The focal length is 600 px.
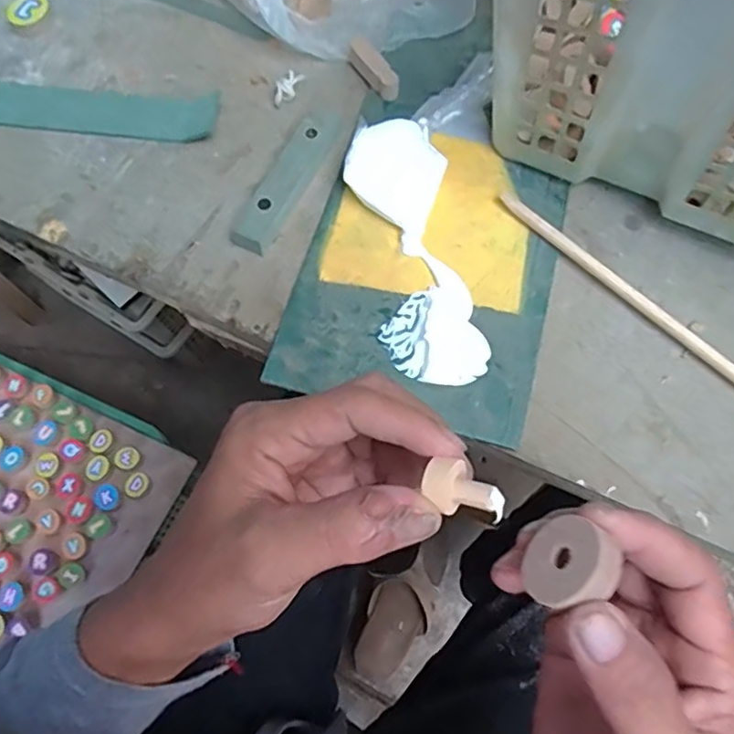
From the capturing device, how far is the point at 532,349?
341 mm

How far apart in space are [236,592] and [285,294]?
200 millimetres

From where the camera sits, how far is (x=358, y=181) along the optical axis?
365mm

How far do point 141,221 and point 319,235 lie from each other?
0.11 metres

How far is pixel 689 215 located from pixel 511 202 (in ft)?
0.34

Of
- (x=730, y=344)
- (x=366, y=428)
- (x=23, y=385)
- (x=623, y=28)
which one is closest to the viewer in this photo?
(x=366, y=428)

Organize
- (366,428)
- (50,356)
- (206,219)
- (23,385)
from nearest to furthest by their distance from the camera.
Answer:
(366,428)
(206,219)
(23,385)
(50,356)

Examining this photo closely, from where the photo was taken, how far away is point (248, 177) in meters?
0.39

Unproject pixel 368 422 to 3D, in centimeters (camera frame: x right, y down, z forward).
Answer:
(0.0, 1.9, 20.7)

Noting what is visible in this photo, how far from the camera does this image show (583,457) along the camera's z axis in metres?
0.32

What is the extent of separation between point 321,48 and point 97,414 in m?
0.60

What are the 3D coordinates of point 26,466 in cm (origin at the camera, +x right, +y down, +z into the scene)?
(-43.5, 12.7, 77.3)

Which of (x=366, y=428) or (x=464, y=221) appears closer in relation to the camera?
(x=366, y=428)

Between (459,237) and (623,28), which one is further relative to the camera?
(459,237)

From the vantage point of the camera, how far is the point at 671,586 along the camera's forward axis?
7.90 inches

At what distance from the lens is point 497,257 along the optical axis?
0.36 meters

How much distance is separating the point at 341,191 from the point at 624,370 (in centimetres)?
20.3

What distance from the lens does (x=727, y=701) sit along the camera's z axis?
0.638 ft

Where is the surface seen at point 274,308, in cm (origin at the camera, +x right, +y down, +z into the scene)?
(-5.5, -3.5, 35.7)

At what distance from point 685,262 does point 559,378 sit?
11.6 cm

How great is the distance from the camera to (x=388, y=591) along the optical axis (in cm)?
95.9

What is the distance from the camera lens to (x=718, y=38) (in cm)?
26.3
